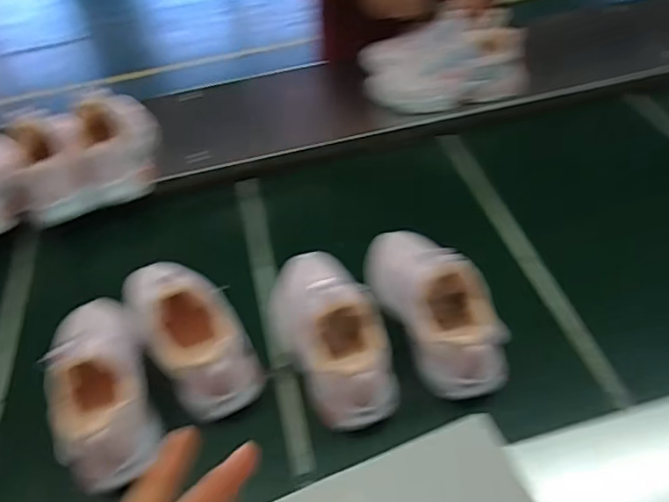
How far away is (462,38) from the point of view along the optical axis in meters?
0.823

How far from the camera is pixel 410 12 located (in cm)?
83.7

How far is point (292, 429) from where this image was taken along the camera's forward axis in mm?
552

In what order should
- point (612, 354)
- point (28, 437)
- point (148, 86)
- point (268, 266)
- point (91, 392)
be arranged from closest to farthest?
point (91, 392)
point (28, 437)
point (268, 266)
point (612, 354)
point (148, 86)

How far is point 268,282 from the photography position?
2.255ft

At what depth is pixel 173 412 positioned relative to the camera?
0.563 metres

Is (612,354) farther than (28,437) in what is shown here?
Yes

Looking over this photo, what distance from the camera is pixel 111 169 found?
741 mm

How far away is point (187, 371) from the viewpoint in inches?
20.30

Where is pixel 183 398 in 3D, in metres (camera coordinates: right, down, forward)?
(-0.151, 0.147, 0.557)

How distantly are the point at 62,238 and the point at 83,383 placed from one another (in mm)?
383

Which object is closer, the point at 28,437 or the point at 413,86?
the point at 28,437

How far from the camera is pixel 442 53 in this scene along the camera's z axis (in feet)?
2.752

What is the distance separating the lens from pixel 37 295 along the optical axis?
70.1cm

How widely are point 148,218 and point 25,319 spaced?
1.181 feet

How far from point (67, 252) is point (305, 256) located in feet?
1.315

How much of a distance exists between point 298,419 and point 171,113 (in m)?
2.200

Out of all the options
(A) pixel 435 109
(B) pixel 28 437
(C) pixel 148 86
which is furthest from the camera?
(C) pixel 148 86

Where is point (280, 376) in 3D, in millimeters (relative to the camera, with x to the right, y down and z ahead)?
(-57, 131, 585)

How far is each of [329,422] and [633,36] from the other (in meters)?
1.120

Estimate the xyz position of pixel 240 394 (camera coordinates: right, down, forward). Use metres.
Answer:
(-0.093, 0.143, 0.555)

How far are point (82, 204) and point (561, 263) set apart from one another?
37.46 inches

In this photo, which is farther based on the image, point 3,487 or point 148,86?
point 148,86
